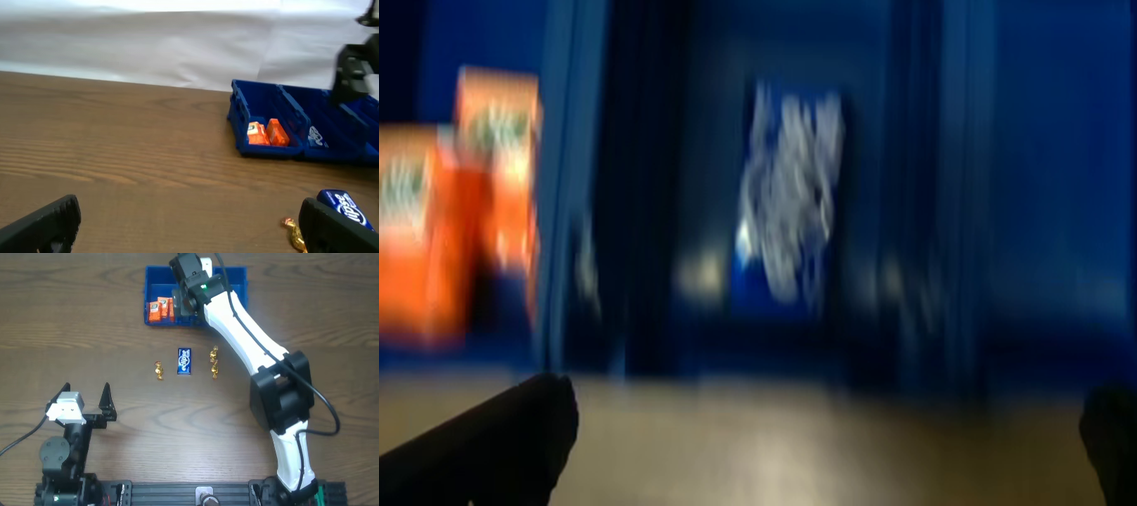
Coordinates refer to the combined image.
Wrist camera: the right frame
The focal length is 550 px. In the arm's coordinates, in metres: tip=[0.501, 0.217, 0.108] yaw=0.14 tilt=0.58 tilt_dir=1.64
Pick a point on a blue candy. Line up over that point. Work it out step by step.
Blue candy: at (790, 193)
Spot straight below the gripper: (823, 321)
Gap right in the picture ≈ -0.013 m
Gap up in the picture ≈ 0.043 m
Picture right, in the arm's axes = (cos(yaw), sin(yaw)) = (cos(0.14), sin(0.14)) = (0.990, 0.140)
Picture up, in the arm's axes = (-sin(yaw), cos(yaw)) = (-0.140, 0.990)
Move = gap right * picture right + gap up * picture up = -0.013 * (0.990, 0.140) + 0.043 * (-0.140, 0.990) = (-0.019, 0.041) m
Target = tip + move = (0.501, 0.217) + (-0.019, 0.041) = (0.482, 0.258) m
Length of the move = sqrt((-0.019)^2 + 0.041^2) = 0.045 m
Lined up already (within 0.02 m)? 0.045 >= 0.02, so no
